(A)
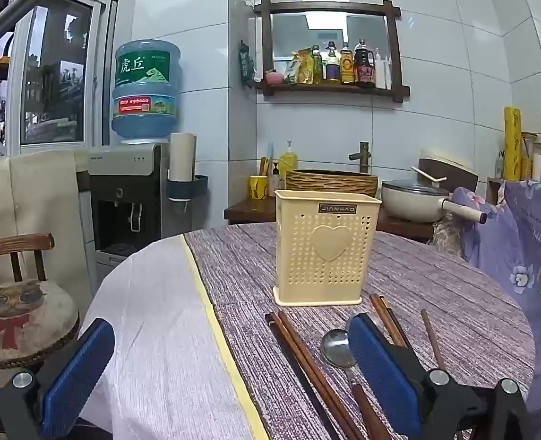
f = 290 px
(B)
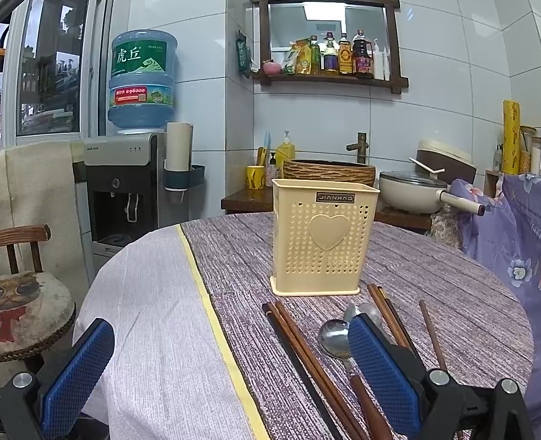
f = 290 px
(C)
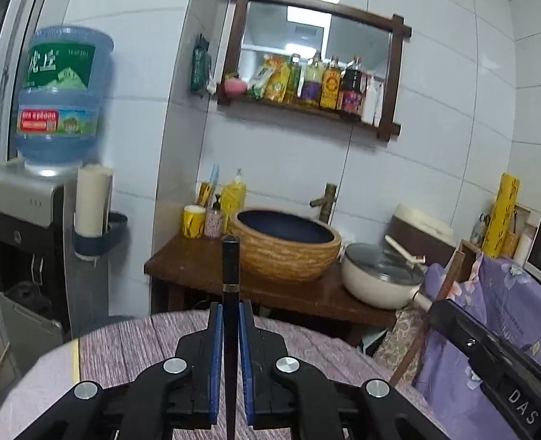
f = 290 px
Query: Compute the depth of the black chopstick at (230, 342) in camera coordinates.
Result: Depth: 11.3 cm.
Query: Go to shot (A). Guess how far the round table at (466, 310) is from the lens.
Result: About 37.8 cm from the camera.
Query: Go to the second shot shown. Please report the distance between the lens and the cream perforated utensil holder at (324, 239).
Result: Close to 37.9 cm.
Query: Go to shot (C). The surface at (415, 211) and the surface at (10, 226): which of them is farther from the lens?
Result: The surface at (415, 211), it's more distant.
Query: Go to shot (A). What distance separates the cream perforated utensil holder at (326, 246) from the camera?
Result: It's about 38.0 cm away.
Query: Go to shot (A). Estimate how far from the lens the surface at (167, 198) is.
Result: Maybe 95.8 cm.
